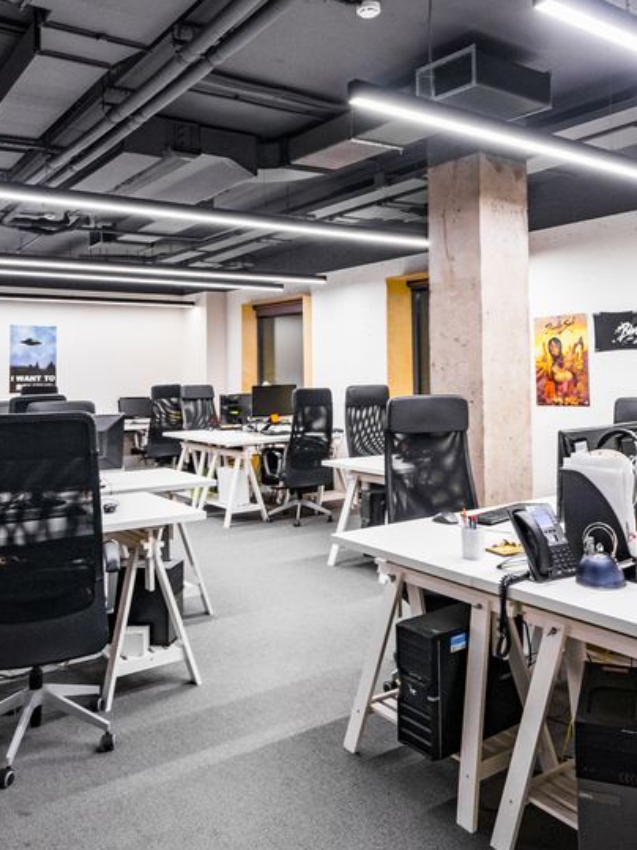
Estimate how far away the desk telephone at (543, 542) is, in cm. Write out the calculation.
Edges: (529, 504), (557, 579)
Physical span across the line of sight: about 25.7 cm
Apparent span = sqrt((557 - 529)^2 + (579 - 504)^2) = 80 px
Focal length: about 740 px
Distance = focal length * physical span / apparent span = 740 * 25.7 / 80 = 237.7 cm
